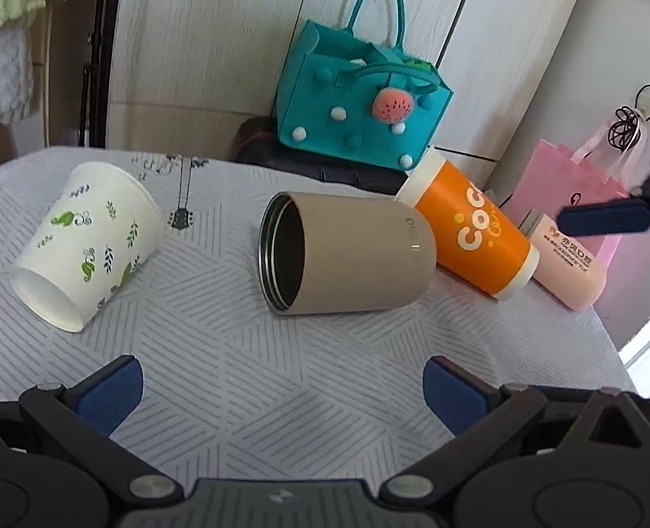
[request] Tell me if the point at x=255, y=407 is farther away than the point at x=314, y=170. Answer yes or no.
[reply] no
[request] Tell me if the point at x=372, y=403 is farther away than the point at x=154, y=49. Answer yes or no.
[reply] no
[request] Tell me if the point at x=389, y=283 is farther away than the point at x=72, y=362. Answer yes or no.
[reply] yes
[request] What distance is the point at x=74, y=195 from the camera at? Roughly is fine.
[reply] 21 centimeters
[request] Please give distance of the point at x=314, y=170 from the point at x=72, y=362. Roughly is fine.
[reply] 65 centimeters
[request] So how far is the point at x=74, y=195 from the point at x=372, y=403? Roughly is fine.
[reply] 21 centimeters
